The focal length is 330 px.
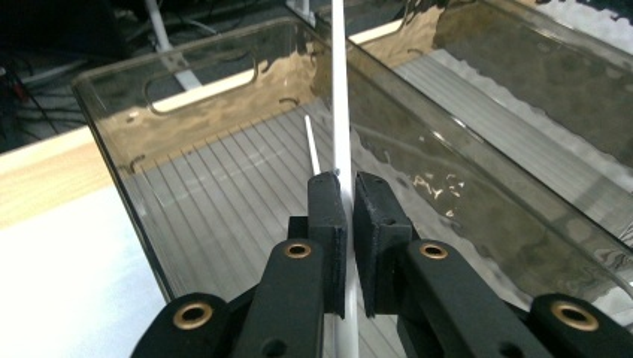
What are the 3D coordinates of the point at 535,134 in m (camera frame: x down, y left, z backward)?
(-0.041, -0.201, -0.296)

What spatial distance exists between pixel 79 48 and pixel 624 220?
140.8 cm

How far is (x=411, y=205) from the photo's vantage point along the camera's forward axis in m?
0.226

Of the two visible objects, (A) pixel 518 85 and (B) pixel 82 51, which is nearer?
(A) pixel 518 85

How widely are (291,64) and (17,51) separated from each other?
1351 mm

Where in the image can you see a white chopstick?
(339,96)

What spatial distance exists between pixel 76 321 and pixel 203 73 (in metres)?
0.174

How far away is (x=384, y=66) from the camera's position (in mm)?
213

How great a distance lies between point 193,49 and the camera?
0.711ft

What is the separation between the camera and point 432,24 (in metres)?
0.342

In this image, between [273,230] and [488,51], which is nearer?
[273,230]

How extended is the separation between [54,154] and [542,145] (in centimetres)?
40.7

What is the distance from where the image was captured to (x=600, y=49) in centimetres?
25.8

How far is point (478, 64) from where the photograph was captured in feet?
1.103

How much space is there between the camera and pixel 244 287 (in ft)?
0.645

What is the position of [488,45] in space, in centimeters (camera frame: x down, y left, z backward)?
(-13.5, -17.3, -32.3)

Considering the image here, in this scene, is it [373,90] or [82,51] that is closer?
[373,90]

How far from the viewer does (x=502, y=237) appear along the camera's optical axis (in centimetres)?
18.0
